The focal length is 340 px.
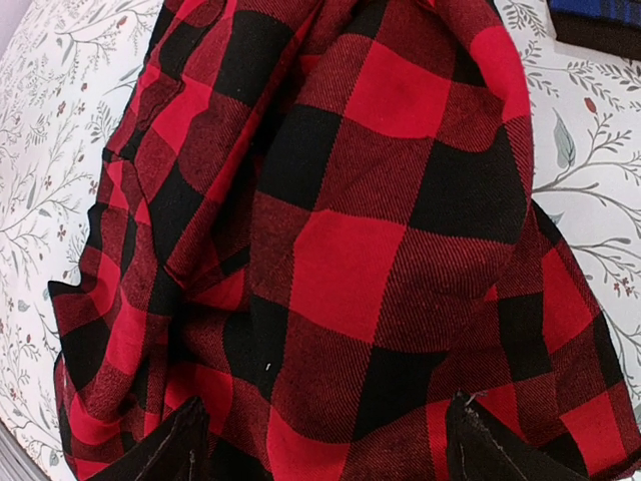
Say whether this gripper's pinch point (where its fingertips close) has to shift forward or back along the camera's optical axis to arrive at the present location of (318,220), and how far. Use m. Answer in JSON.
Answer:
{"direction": "forward", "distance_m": 0.026}

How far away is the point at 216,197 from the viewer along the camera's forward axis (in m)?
0.135

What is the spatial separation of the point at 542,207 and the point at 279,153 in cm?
12.4

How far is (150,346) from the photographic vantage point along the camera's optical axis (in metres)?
0.140

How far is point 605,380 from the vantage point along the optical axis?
0.115 meters

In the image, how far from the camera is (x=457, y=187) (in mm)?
104

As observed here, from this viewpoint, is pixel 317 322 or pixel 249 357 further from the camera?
pixel 249 357

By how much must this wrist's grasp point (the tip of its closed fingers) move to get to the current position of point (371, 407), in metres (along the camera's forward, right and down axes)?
(0.010, 0.015, 0.004)

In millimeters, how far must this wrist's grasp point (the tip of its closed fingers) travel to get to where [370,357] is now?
22

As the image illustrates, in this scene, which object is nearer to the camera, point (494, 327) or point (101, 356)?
point (494, 327)

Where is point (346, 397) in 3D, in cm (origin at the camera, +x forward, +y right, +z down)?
(10.3, 0.8, 5.1)

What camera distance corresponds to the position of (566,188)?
0.451ft

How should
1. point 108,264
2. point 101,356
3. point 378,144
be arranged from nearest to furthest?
point 378,144, point 101,356, point 108,264

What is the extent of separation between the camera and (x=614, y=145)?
0.429ft

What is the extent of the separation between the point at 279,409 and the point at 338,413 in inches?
0.93

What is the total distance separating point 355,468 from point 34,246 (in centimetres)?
32.3

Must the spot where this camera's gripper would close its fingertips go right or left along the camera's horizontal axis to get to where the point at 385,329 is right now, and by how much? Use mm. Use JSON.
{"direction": "right", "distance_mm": 18}

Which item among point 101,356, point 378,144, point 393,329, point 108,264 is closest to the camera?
point 393,329

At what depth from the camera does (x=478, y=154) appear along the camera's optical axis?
0.347ft

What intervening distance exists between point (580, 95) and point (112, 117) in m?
0.322

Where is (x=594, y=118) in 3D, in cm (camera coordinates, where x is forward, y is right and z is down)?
(13.5, 14.6, -6.5)

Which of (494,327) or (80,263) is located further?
(80,263)

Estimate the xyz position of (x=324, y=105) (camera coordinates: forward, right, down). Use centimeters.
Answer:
(12.5, 0.1, -5.1)

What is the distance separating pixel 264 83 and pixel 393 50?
55 millimetres

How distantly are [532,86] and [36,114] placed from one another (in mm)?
459

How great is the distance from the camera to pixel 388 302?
0.329ft

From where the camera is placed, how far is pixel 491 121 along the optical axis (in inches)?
4.23
